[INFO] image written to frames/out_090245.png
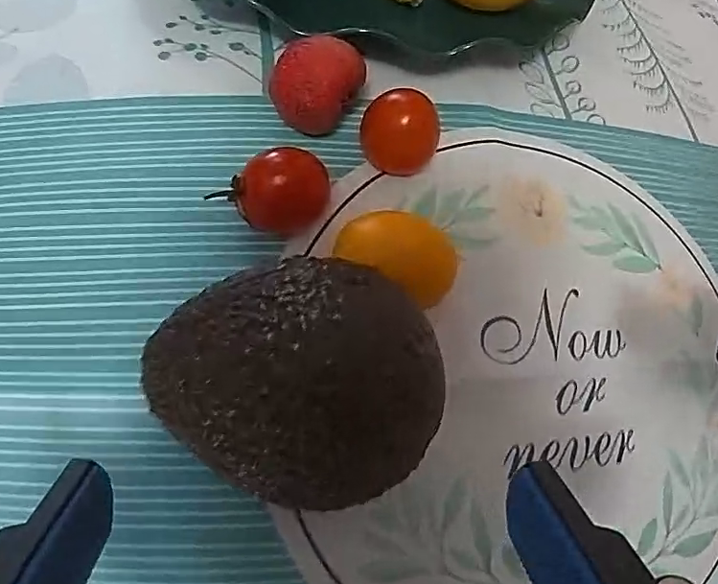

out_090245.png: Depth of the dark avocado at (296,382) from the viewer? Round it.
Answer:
0.12 metres.
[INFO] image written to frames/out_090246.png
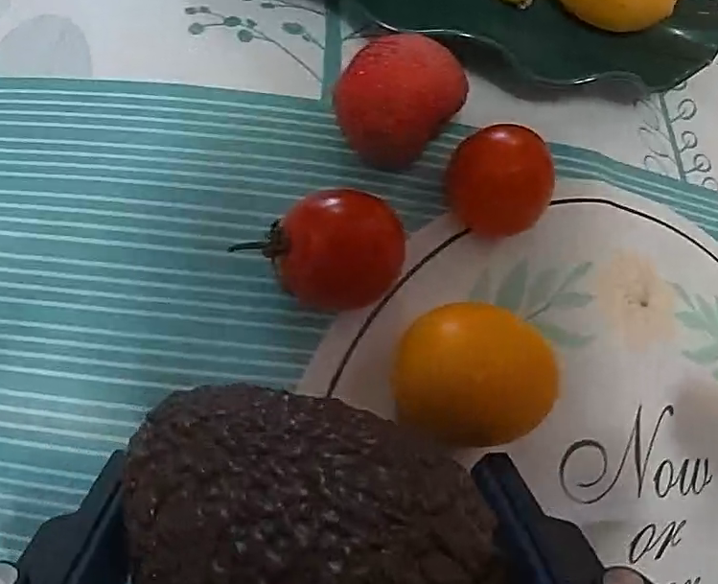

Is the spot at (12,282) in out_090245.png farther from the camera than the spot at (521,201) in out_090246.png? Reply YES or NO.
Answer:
YES.
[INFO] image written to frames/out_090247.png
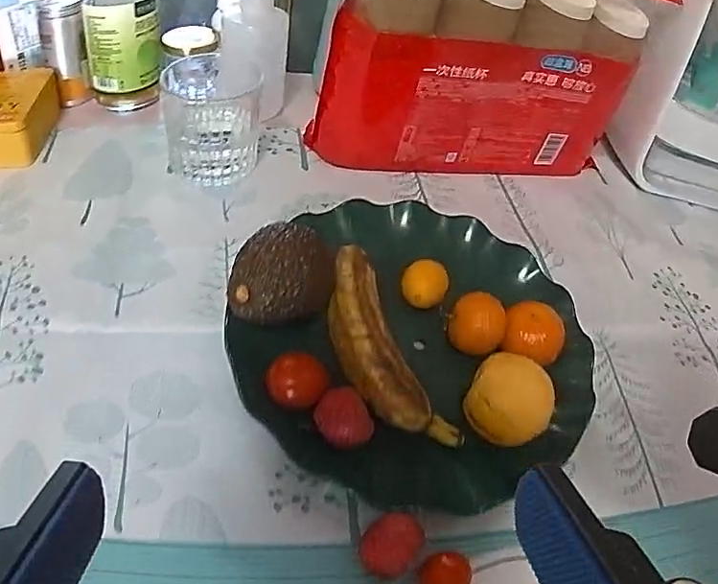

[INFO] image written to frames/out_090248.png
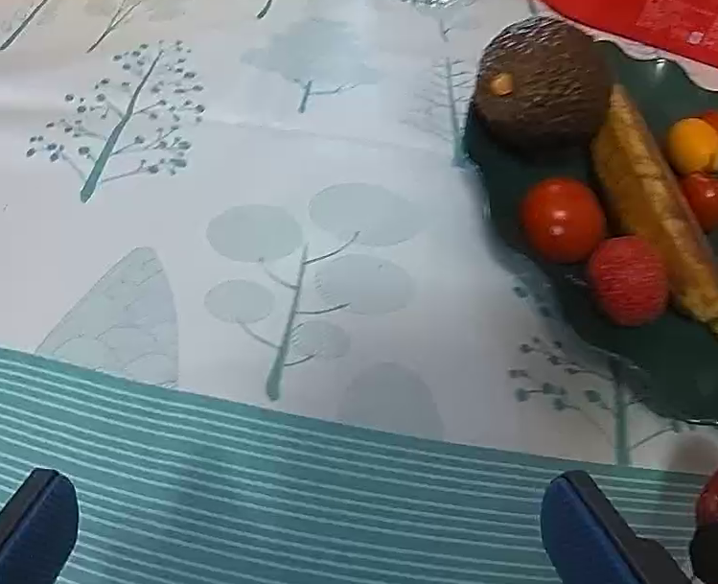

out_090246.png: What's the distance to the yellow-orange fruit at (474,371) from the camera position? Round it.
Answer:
0.12 metres.
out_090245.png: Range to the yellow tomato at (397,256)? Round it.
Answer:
0.17 metres.
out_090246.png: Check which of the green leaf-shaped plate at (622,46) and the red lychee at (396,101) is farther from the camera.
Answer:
The green leaf-shaped plate.
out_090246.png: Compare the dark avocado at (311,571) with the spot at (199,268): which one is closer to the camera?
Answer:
The dark avocado at (311,571).
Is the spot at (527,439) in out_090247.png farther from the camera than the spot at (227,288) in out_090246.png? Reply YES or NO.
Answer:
YES.
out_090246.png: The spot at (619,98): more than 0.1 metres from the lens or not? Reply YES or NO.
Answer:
YES.
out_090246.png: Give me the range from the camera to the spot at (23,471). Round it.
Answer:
0.11 metres.
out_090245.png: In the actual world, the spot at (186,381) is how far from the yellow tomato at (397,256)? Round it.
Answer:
0.07 metres.
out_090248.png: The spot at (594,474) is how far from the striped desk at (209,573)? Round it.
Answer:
0.13 metres.
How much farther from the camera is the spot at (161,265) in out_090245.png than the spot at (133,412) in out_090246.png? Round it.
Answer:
0.05 metres.
